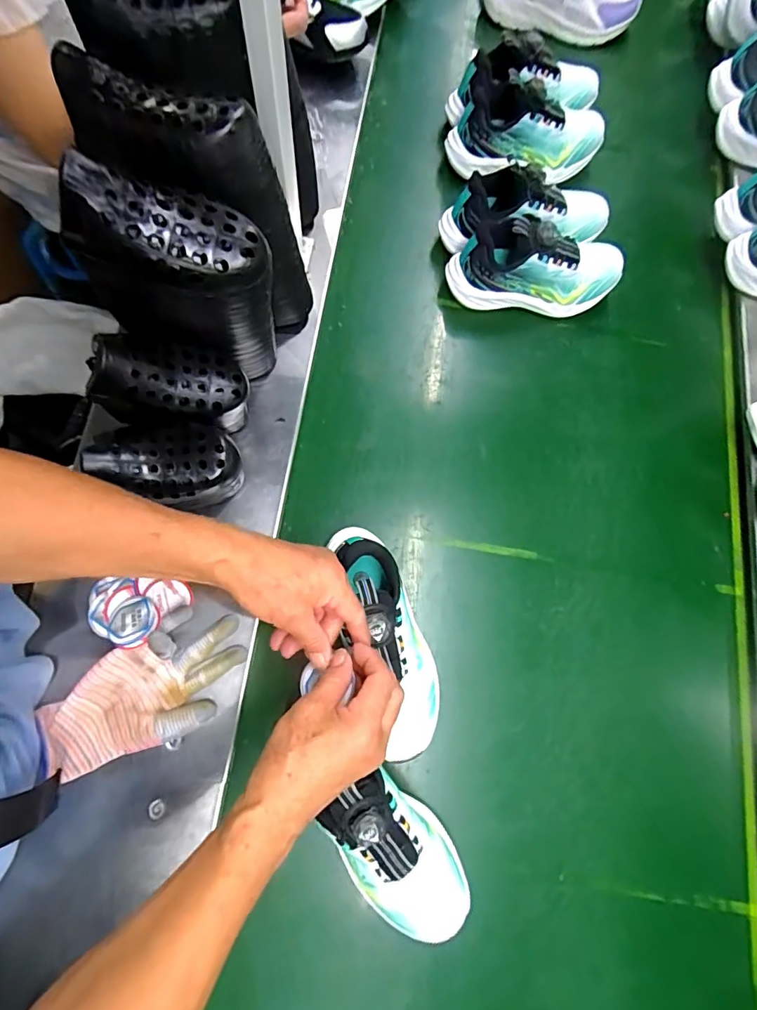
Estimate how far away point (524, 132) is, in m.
0.629
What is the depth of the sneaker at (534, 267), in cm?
61.8
